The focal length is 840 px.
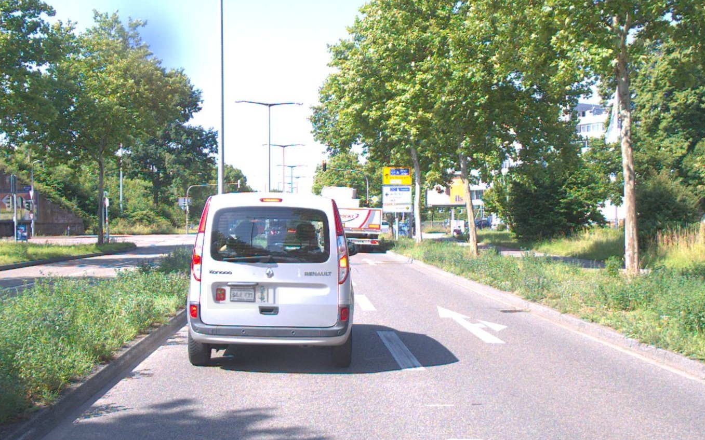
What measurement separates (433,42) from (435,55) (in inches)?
119

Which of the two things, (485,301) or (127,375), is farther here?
(485,301)

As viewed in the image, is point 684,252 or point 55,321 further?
point 684,252

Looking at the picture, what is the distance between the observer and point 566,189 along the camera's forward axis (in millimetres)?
47852

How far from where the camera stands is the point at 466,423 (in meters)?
6.54

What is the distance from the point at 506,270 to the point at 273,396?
46.0ft

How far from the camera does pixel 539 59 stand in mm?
19349

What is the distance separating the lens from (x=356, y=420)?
649 centimetres

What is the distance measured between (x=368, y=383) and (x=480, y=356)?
238 centimetres

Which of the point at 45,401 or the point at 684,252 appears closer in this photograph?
the point at 45,401

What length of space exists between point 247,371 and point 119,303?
9.01 feet

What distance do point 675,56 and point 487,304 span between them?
18.6 feet

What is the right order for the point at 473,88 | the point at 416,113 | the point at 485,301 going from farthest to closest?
the point at 416,113 → the point at 473,88 → the point at 485,301

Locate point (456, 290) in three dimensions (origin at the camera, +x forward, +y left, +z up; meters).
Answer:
(19.58, -2.41, -1.56)

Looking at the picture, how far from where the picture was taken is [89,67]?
151 ft

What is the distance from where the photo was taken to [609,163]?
2258 inches

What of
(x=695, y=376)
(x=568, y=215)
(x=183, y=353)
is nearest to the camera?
(x=695, y=376)

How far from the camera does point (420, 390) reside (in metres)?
7.66

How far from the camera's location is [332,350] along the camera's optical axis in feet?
27.7

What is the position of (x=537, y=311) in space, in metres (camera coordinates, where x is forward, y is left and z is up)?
(15.24, -3.31, -1.56)

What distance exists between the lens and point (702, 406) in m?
7.36

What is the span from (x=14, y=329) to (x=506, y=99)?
76.5 feet

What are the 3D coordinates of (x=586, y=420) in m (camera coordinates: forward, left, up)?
(6.72, -1.84, -1.50)
